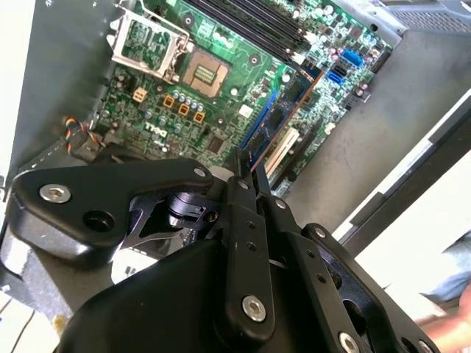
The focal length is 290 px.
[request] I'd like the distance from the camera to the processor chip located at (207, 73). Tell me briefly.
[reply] The processor chip located at (207, 73) lies at roughly 307 mm from the camera.
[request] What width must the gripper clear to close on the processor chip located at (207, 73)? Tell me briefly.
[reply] Measured across, the processor chip located at (207, 73) comes to 38 mm.
